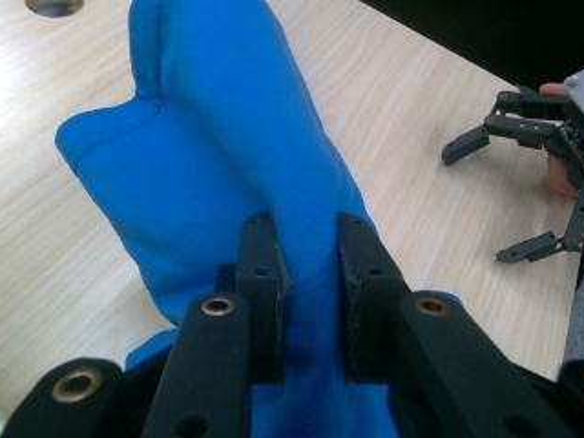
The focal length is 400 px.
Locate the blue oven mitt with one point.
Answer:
(227, 165)

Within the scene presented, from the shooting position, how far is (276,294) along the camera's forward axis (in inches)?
2.98

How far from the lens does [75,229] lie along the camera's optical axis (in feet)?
0.819

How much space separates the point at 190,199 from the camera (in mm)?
132

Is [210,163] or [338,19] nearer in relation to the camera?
[210,163]

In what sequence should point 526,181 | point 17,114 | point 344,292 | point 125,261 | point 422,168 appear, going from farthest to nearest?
1. point 526,181
2. point 422,168
3. point 17,114
4. point 125,261
5. point 344,292

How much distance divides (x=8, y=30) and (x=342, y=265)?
383 mm

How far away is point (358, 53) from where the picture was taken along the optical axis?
0.417 meters

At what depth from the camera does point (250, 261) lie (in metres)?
0.081

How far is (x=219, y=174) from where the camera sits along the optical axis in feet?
0.427

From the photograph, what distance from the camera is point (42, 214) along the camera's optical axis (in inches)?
9.78

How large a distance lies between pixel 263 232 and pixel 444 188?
0.955 feet

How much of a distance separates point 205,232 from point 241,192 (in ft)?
0.063

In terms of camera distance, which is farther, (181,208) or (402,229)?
(402,229)

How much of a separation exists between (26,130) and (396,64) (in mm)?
352

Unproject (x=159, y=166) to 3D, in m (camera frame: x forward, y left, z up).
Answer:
(0.136, 0.047, 0.018)

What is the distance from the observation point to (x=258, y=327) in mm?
76

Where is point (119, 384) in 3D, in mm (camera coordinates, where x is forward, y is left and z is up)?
(57, 26, -25)
